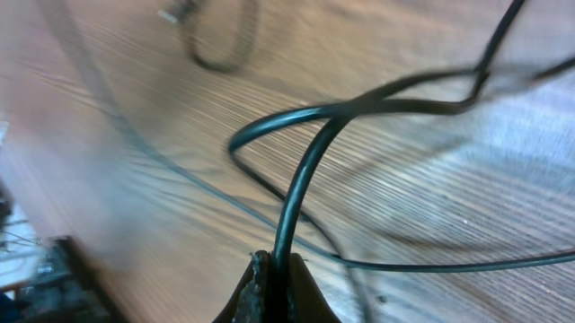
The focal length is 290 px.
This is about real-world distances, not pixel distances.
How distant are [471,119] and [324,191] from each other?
0.10 meters

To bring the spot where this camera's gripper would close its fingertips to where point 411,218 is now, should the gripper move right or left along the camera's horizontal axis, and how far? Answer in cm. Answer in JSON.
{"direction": "right", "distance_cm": 7.8}

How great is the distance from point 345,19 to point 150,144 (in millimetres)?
248

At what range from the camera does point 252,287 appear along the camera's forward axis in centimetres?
6.8

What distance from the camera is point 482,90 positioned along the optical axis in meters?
0.16

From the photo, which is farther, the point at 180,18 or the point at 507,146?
the point at 180,18

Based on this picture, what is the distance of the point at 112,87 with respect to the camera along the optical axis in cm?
39.3

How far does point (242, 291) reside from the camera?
6.8 cm

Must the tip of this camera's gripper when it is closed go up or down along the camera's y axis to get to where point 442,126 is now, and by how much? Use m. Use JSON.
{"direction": "up", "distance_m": 0.055}

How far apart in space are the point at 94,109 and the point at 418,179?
0.43m

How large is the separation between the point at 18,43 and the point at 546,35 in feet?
2.89

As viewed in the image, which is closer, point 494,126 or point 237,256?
point 494,126

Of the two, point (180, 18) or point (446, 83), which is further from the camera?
point (180, 18)

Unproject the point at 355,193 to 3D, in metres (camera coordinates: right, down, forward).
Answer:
(0.048, 0.023, 0.199)

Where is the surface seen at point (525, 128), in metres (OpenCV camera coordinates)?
(0.127, -0.017, 0.153)

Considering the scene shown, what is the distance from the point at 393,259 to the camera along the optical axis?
7.15 inches

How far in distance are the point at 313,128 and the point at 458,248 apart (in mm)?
121

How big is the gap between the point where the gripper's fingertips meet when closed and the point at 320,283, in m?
0.13

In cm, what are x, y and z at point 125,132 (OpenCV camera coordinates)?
(-20.1, -3.5, 36.5)

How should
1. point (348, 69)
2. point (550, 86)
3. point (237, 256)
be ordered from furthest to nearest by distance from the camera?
point (237, 256)
point (348, 69)
point (550, 86)

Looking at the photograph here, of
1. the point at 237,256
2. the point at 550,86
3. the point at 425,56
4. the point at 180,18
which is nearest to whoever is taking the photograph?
the point at 550,86

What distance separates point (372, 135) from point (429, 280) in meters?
0.10

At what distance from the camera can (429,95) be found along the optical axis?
7.05 inches

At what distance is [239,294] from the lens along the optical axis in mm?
67

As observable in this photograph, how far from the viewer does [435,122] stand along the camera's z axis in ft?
0.58

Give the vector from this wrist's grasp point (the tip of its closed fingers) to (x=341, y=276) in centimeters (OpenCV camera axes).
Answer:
(3.9, 4.5, 10.4)

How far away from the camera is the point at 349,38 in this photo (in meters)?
0.21
